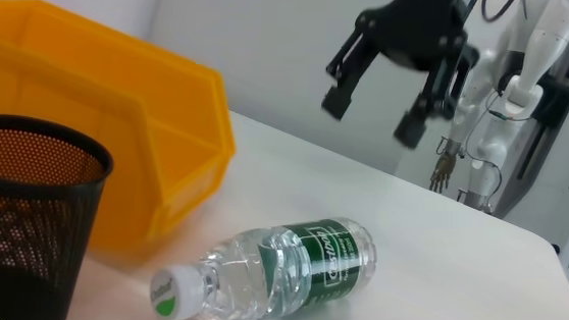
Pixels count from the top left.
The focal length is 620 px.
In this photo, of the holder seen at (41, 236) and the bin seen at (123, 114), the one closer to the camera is the holder.
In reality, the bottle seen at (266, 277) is 0.060 m wide.
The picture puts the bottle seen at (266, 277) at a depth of 0.395 m.
